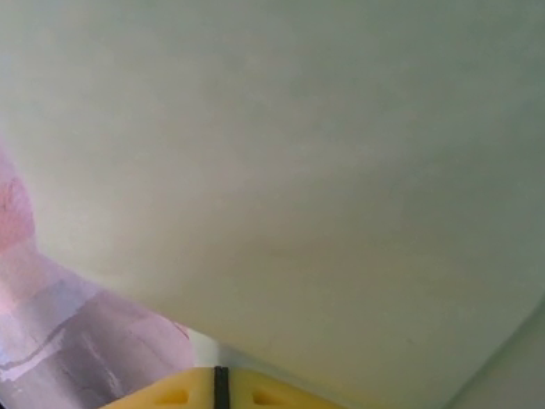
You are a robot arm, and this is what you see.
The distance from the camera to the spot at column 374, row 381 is 7 centimeters.
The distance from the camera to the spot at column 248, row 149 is 7 centimeters.
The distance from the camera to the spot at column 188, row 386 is 8 centimeters.
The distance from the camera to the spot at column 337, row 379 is 8 centimeters.
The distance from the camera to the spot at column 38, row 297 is 17 centimeters.
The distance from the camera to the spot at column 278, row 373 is 9 centimeters.
